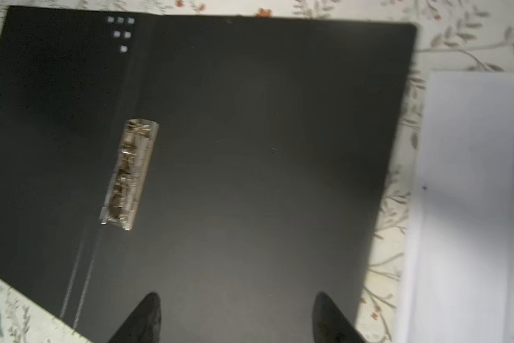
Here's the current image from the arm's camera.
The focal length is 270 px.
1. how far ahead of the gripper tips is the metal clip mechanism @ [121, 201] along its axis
0.157 m
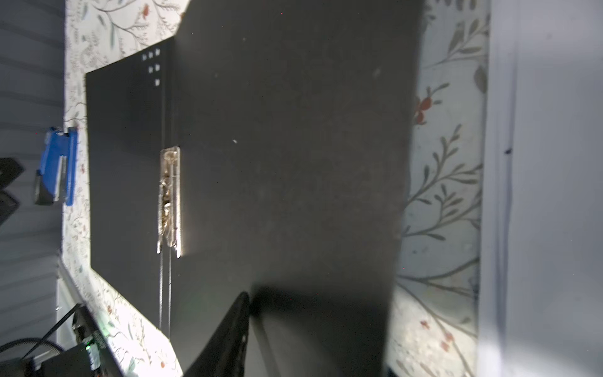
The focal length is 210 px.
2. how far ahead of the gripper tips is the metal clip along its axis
0.118 m
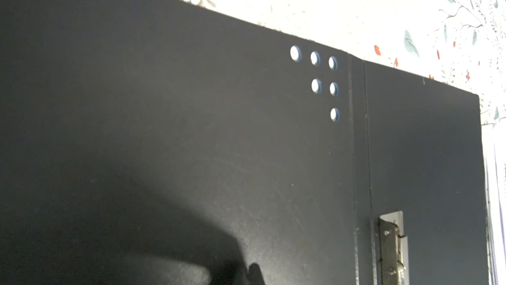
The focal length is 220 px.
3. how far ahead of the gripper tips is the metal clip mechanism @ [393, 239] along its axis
0.043 m
